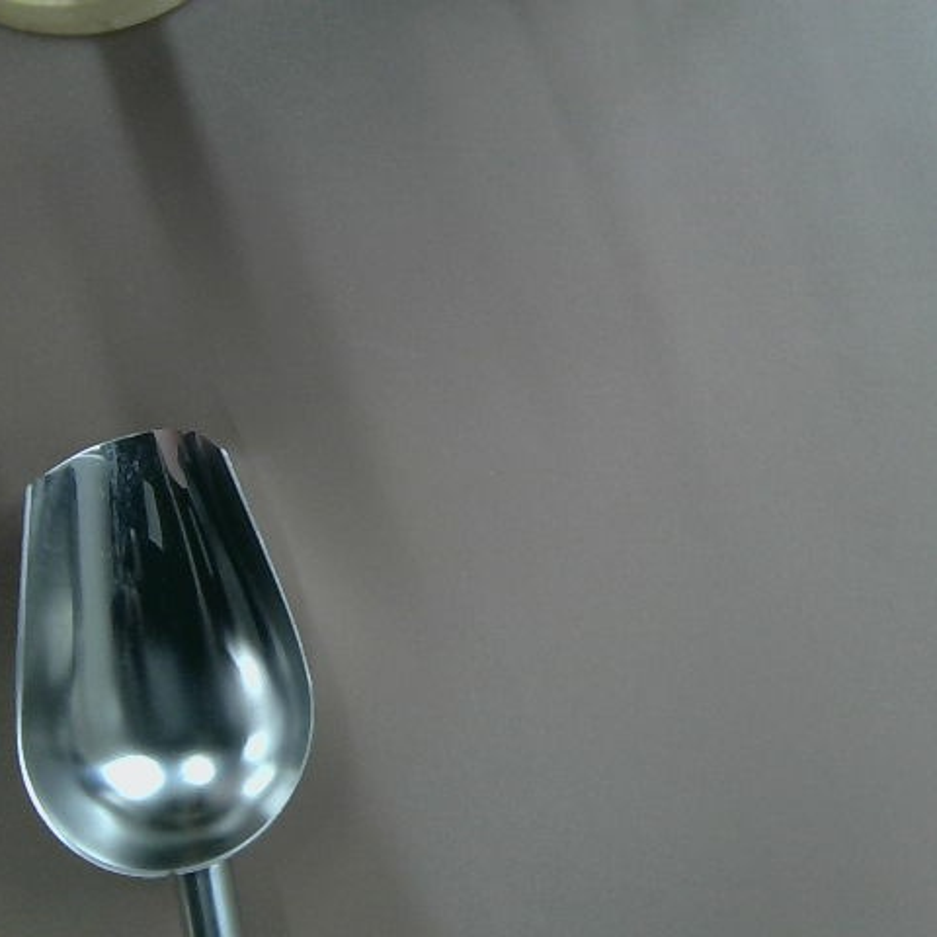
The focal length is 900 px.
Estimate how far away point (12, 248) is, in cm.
32.8
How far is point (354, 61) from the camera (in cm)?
33.3
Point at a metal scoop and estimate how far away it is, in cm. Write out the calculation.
Location: (161, 666)
Opposite edges: (164, 430), (164, 875)
Apparent span = 875 - 430 = 445 px
True span ~ 14.9 cm
Depth = focal length * true span / apparent span = 900 * 14.9 / 445 = 30.1 cm
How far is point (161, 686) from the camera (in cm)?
31.0
